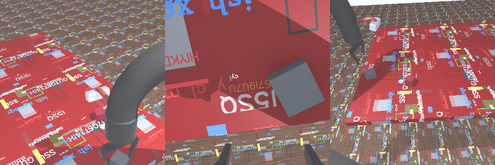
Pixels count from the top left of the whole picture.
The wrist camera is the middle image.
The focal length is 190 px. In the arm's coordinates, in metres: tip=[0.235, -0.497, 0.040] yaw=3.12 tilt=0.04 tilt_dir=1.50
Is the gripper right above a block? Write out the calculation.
Block: at (296, 87)
Where the gripper would land: (264, 113)
Offset right in the picture ≈ 0.030 m
Offset up in the picture ≈ 0.041 m
Picture right, in the arm's axes = (cos(yaw), sin(yaw)) = (cos(3.12), sin(3.12)) = (-1.000, 0.022)
Picture up, in the arm's axes = (-sin(yaw), cos(yaw)) = (-0.022, -1.000)
Move = offset right · picture right + offset up · picture up = 0.030 · (-1.000, 0.022) + 0.041 · (-0.022, -1.000) = (-0.031, -0.040) m
Target = tip + move = (0.235, -0.497) + (-0.031, -0.040) = (0.204, -0.537) m
Length of the move = √((-0.031)² + (-0.040)²) = 0.051 m
Lined up (within 0.02 m)? 0.051 ≥ 0.02, so no
